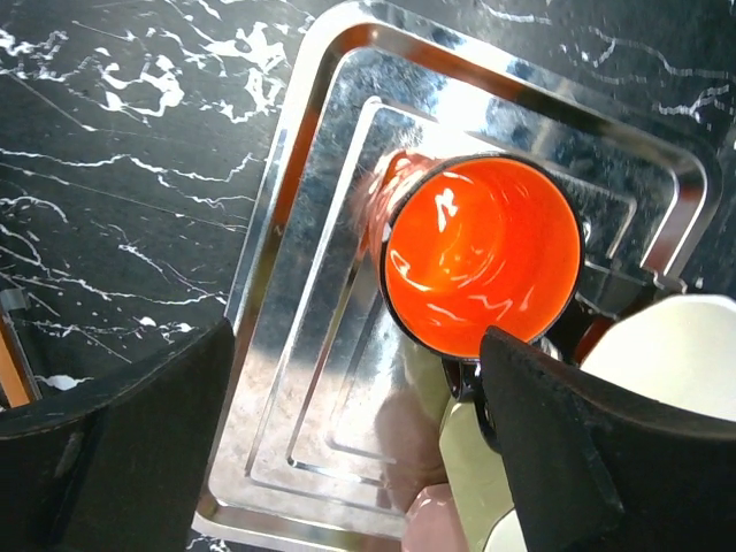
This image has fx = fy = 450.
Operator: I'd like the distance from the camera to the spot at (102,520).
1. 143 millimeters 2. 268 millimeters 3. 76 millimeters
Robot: 3. 76 millimeters
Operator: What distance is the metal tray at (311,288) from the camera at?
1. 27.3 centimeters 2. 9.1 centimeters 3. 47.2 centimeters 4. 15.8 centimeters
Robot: 1. 27.3 centimeters
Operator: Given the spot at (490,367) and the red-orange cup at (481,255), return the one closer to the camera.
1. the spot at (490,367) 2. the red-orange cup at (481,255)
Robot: 1. the spot at (490,367)
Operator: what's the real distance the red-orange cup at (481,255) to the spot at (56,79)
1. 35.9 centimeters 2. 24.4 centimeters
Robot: 2. 24.4 centimeters
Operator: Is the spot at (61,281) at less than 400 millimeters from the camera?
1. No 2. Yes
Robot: 2. Yes
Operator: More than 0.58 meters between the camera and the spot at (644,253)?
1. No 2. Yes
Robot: 1. No
